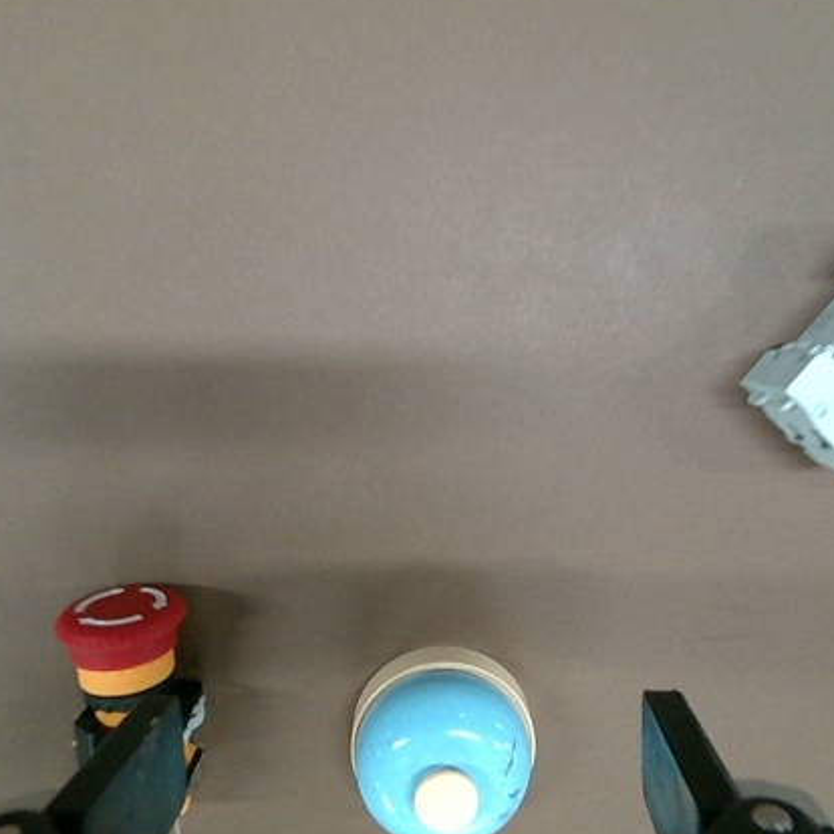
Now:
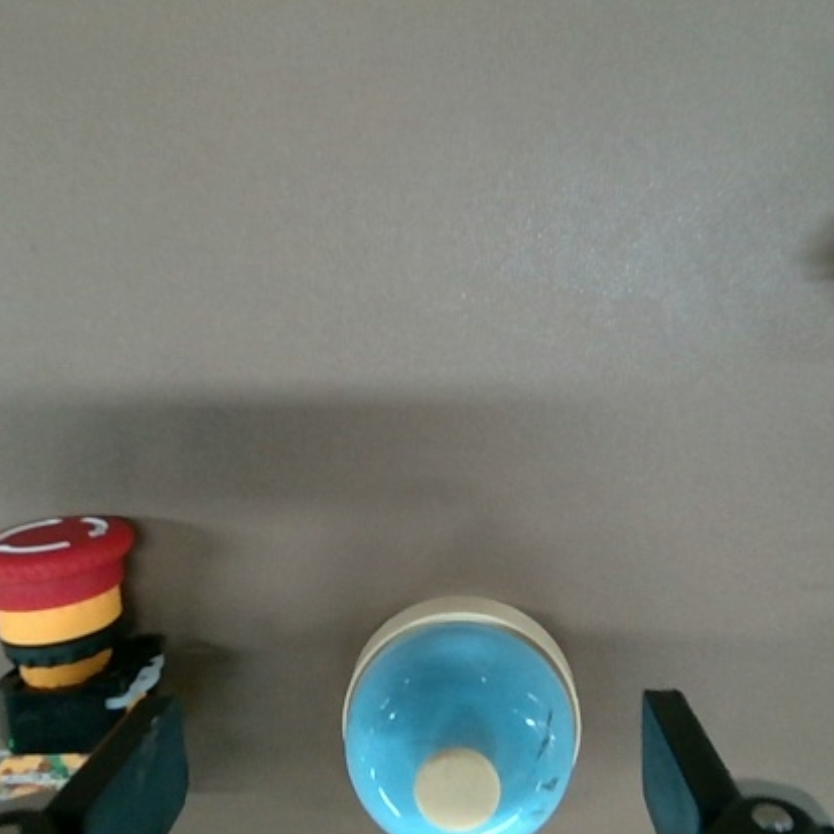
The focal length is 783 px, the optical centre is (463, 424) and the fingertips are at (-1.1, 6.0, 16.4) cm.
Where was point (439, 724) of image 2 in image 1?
[429, 748]
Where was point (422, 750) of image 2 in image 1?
[416, 768]
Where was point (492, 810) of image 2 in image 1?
[471, 814]
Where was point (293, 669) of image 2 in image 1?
[310, 704]
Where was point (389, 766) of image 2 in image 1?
[391, 781]
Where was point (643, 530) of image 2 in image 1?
[585, 595]
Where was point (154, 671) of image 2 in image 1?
[200, 709]
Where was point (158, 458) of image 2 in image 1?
[202, 539]
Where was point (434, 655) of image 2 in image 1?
[424, 695]
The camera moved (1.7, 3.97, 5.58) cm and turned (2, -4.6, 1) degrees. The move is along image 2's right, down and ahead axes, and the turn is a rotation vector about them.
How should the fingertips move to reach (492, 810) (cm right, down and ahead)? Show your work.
Match in image 1: (471, 814)
Lens distortion: small
With the camera's turn undone = (471, 814) rotated by (-2, 4.6, -1) degrees = (542, 850)
Parallax in x = 542 − 492 = 50 px
Pixels from centre = 542 − 463 = 79 px
Depth = (focal length × move right − pixels from centre × move ahead) / parallax = (783 × 1.7 − 79 × 5.58) / 50 = (1331.1 − 440.82) / 50 = 890.28 / 50 = 17.8 cm
Right of the camera = (x − centre x) × depth / focal length = (492 − 463) × 17.8 / 783 = 0.7 cm
Down from the camera = (y − centre y) × depth / focal length = (810 − 424) × 17.8 / 783 = 8.8 cm
From the fingertips = (right, down, depth) − fingertips = (0.7, 8.8, 17.8) − (-1.1, 6.0, 16.4) = (1.8, 2.8, 1.4) cm
Would the fingertips close on that exact spot? no
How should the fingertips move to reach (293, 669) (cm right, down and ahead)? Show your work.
Match in image 1: (310, 704)
Lens distortion: small
With the camera's turn undone = (310, 704) rotated by (-2, 4.6, -1) degrees = (378, 734)
Parallax in x = 378 − 293 = 85 px
Pixels from centre = 378 − 463 = -85 px
Depth = (focal length × move right − pixels from centre × move ahead) / parallax = (783 × 1.7 − (-85) × 5.58) / 85 = (1331.1 − (-474.3)) / 85 = 1805.4 / 85 = 21.2 cm
Right of the camera = (x − centre x) × depth / focal length = (293 − 463) × 21.2 / 783 = -4.6 cm
Down from the camera = (y − centre y) × depth / focal length = (669 − 424) × 21.2 / 783 = 6.6 cm
From the fingertips = (right, down, depth) − fingertips = (-4.6, 6.6, 21.2) − (-1.1, 6.0, 16.4) = (-3.5, 0.6, 4.8) cm
Would the fingertips close on that exact spot? no
